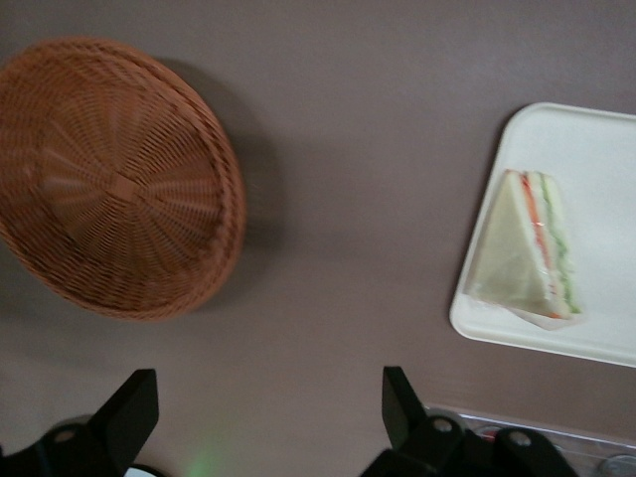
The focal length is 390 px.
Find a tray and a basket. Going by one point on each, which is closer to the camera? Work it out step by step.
Tray: pixel (581, 146), depth ≈ 37.8 cm
Basket: pixel (122, 191), depth ≈ 43.4 cm
Depths: 37.8 < 43.4
Closer to the camera: tray
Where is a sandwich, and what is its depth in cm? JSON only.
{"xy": [522, 267], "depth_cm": 36.9}
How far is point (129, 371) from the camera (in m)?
0.55
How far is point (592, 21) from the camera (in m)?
0.34
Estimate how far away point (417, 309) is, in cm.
46.2
